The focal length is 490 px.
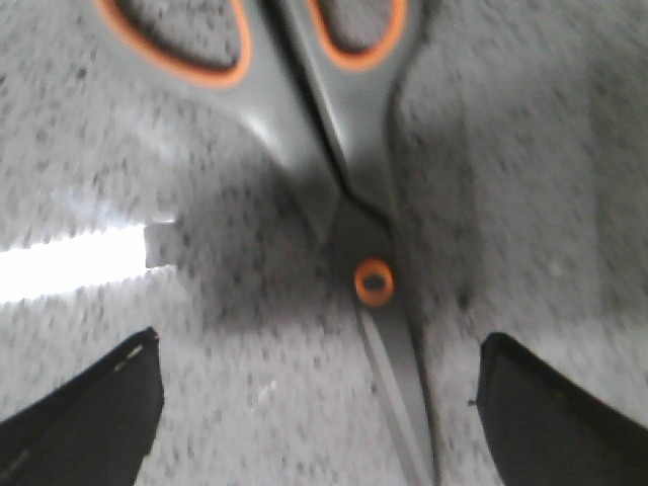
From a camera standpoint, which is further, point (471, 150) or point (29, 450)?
point (471, 150)

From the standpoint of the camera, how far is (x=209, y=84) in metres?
0.12

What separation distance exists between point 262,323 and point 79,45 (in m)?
0.09

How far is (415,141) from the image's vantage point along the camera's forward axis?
138 mm

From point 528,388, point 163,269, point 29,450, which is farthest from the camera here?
point 163,269

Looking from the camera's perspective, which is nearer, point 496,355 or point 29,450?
point 29,450

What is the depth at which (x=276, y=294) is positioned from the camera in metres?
0.15

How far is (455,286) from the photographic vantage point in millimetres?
149

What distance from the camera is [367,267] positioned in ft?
0.45

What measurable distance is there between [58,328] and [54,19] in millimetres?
85

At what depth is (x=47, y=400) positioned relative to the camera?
0.08 meters

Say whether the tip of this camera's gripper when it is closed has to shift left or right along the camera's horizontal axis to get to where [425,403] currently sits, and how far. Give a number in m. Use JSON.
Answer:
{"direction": "right", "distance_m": 0.030}

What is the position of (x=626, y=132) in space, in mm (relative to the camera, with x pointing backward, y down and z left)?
(-140, -28, -83)

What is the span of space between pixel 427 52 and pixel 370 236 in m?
0.05

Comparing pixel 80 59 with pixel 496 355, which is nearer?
pixel 496 355

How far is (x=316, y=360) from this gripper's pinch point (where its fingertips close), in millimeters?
37

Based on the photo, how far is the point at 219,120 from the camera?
5.30 inches

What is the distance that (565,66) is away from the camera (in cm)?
13.5

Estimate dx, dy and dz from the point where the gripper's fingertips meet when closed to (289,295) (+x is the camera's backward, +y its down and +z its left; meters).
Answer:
(-0.030, -0.013, 0.012)

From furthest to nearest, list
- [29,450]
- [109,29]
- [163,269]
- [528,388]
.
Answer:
1. [163,269]
2. [109,29]
3. [528,388]
4. [29,450]

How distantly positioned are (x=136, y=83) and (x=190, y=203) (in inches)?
1.34

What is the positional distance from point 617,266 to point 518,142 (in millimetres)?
49

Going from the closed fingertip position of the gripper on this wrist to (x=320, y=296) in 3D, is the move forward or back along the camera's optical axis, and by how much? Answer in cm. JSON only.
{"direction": "forward", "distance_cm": 3.1}

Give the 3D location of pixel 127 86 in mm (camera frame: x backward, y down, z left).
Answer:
(-132, -38, 53)

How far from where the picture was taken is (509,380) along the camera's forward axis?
0.10 meters

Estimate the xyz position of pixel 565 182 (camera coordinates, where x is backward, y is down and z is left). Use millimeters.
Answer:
(-142, -14, -68)

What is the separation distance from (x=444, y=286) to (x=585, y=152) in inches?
2.14
